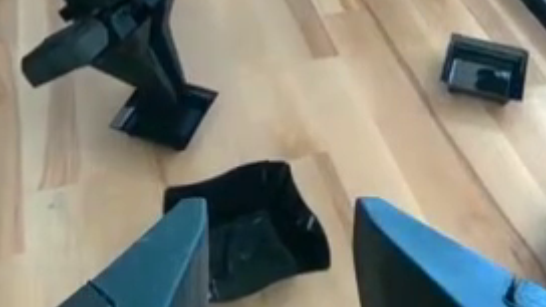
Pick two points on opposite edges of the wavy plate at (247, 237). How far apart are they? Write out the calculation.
True size ≈ 7.6 cm
Opposite edges: (227, 171), (266, 285)
Size in the image = √((266 − 227)² + (285 − 171)²) = 120 px
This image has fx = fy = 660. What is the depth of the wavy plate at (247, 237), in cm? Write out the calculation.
Distance from the camera = focal length × true size / size in the image = 660 × 7.6 / 120 = 41.8 cm
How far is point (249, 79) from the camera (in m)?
0.532
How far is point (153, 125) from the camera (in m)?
0.490
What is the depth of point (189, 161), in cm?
47.6
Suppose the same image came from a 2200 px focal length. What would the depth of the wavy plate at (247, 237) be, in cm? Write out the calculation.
Distance from the camera = focal length × true size / size in the image = 2200 × 7.6 / 120 = 139.3 cm
